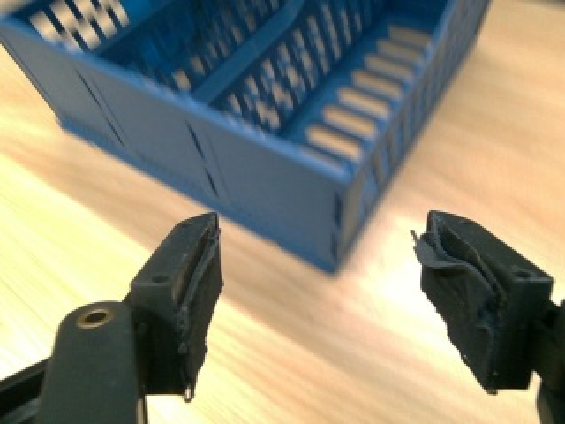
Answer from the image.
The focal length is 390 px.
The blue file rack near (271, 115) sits 29.7 centimeters from the camera.
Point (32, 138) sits 30.8 centimeters from the camera.
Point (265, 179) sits 18.6 centimeters from the camera.
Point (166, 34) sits 29.5 centimeters from the camera.
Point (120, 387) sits 5.2 centimeters from the camera.
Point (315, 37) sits 30.5 centimeters from the camera.
